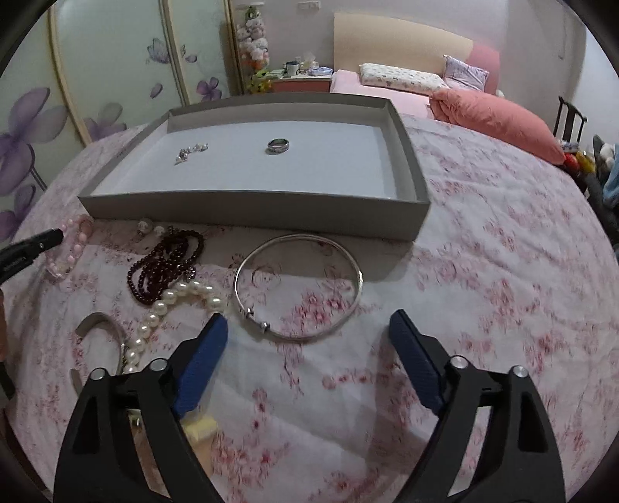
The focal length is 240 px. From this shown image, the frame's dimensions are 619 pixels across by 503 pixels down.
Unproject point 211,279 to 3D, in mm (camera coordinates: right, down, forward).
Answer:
(-60, 17, 137)

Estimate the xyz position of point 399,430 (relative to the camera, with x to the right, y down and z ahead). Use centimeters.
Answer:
(4.2, 8.4, 8.3)

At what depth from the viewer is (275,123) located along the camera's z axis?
263 mm

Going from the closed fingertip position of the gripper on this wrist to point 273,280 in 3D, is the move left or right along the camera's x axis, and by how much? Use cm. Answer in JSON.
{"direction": "left", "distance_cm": 2.2}

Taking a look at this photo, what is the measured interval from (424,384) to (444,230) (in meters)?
0.118

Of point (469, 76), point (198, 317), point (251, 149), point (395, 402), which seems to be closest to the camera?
point (395, 402)

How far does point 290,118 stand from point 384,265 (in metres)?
0.229

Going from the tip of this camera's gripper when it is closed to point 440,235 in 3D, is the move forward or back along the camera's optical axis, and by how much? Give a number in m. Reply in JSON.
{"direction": "forward", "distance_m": 0.022}

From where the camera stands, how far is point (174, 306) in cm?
12.7

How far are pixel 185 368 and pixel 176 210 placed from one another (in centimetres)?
12.3

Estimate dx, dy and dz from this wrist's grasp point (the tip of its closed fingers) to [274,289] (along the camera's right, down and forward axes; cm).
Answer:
(-2.1, -1.5, 0.3)

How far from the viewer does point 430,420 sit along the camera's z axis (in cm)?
8.3

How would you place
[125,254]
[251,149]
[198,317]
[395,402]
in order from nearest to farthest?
[395,402] < [198,317] < [125,254] < [251,149]

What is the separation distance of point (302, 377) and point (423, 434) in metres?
0.068

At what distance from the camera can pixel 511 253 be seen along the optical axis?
138 millimetres

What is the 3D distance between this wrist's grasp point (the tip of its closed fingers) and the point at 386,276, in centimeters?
4.9

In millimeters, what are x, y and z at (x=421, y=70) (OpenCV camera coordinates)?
(913, -1473, 1365)

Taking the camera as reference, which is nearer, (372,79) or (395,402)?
(395,402)

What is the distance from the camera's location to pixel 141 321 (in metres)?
0.119

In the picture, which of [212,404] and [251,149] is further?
[251,149]

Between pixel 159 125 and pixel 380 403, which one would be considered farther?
pixel 159 125

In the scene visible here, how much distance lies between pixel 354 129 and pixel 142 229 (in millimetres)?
241

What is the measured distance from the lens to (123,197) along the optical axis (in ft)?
0.483

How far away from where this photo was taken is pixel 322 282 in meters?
0.134

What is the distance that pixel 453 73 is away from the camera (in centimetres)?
123.5

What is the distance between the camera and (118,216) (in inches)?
6.82

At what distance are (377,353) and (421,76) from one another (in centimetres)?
192.9
